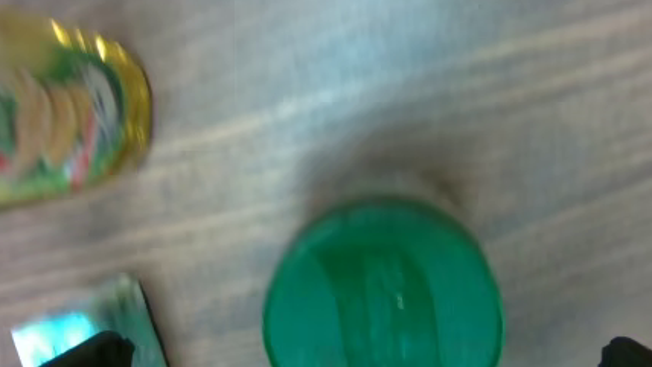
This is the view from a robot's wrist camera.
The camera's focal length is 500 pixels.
Is it the spot at pixel <271, 309> or the spot at pixel <517, 207> that's closer to the camera?
Answer:
The spot at pixel <271, 309>.
Distance of the spot at pixel <524, 32> from the lens in inches? Spell it out.
Answer:
Eight inches.
Which is further into the scene, the spot at pixel <341, 140> or the spot at pixel <46, 81>?
Answer:
The spot at pixel <341, 140>.
Work out how far the spot at pixel <457, 72> is from the camera's viewpoint. [inches] Spell it out.
Answer:
Eight inches.
How far is the spot at pixel <271, 309> to the spot at pixel <457, 72> in inches? Spell it out.
Answer:
Five inches.
How much distance separates the camera from the spot at pixel <128, 177> in inches? Spell it out.
Answer:
Nine inches.
